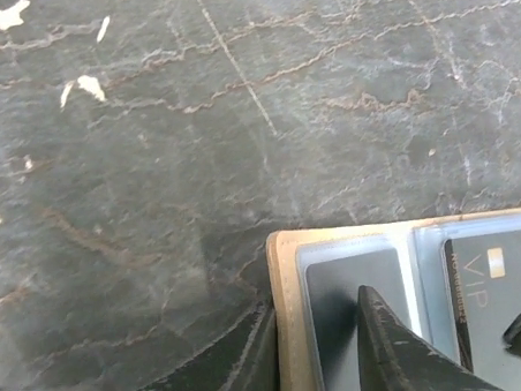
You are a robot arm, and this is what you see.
**Question:** What's the horizontal offset of the sleeved dark VIP card at x=496, y=277 from the tool tip in this view?
**Answer:** For the fingers to line up with the sleeved dark VIP card at x=496, y=277, the hand should shift 0.069 m to the right.

**Question:** How far forward, along the gripper's axis, is the sleeved dark VIP card at x=496, y=277 from the tips of the jaws?
**Answer:** To be level with the sleeved dark VIP card at x=496, y=277, the gripper must still advance 0.031 m.

